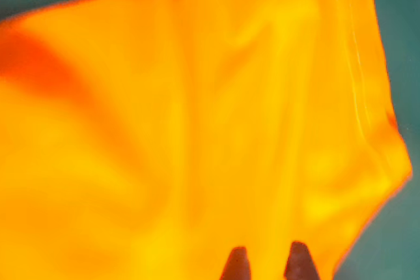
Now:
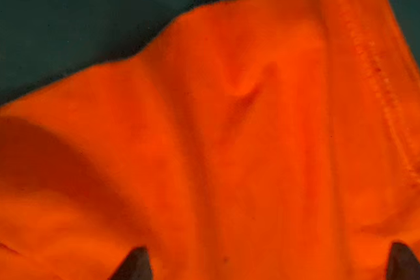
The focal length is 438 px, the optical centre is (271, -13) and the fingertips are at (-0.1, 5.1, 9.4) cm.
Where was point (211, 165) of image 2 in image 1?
[202, 106]
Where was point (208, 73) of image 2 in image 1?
[214, 21]
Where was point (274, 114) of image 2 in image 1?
[264, 69]
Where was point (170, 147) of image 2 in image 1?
[170, 83]
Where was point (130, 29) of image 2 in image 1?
out of view
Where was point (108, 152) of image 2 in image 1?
[114, 79]
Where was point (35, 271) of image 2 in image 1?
[33, 179]
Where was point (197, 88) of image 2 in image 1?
[202, 33]
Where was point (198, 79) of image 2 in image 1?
[204, 24]
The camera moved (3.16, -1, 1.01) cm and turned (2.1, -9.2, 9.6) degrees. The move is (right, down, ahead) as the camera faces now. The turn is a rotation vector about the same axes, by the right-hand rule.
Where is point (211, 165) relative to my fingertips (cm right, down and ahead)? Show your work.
Same point in image 1: (202, 106)
Lens distortion: small
With the camera's turn undone = (202, 106) rotated by (-2.1, 9.2, -9.6) degrees = (294, 126)
Parallax in x = 294 - 211 = 83 px
Pixels from centre = 294 - 271 = 23 px
Depth = (focal length * move right - pixels from centre * move ahead) / parallax = (438 * 3.16 - 23 * 1.01) / 83 = (1384.08 - 23.23) / 83 = 1360.85 / 83 = 16.4 cm
Right of the camera ≈ -2.2 cm
Down from the camera ≈ 6.2 cm
Offset = (right, down, depth) - fingertips = (-2.2, 6.2, 16.4) - (-0.1, 5.1, 9.4) = (-2.1, 1.1, 7.0) cm
Would closing now pinch that exact spot? no
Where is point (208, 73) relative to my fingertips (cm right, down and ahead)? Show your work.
Same point in image 1: (214, 21)
Lens distortion: small
With the camera's turn undone = (214, 21) rotated by (-2.1, 9.2, -9.6) degrees = (292, 40)
Parallax in x = 292 - 208 = 84 px
Pixels from centre = 292 - 271 = 21 px
Depth = (focal length * move right - pixels from centre * move ahead) / parallax = (438 * 3.16 - 21 * 1.01) / 84 = (1384.08 - 21.21) / 84 = 1362.87 / 84 = 16.2 cm
Right of the camera ≈ -2.3 cm
Down from the camera ≈ 3.0 cm
Offset = (right, down, depth) - fingertips = (-2.3, 3.0, 16.2) - (-0.1, 5.1, 9.4) = (-2.2, -2.1, 6.8) cm
Would closing now pinch that exact spot? no
